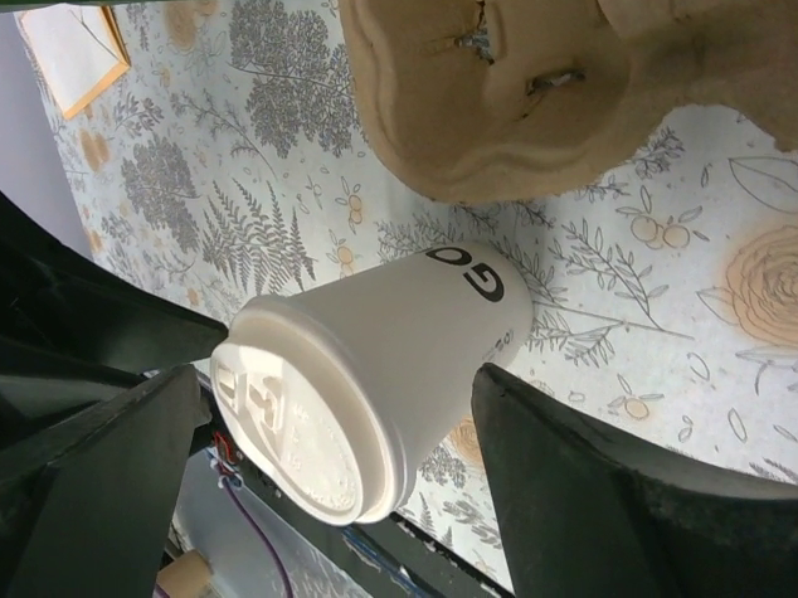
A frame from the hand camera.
* **hand lateral shift for the cup:** 4 mm to the right.
* **the cup z distance from camera:** 168 mm.
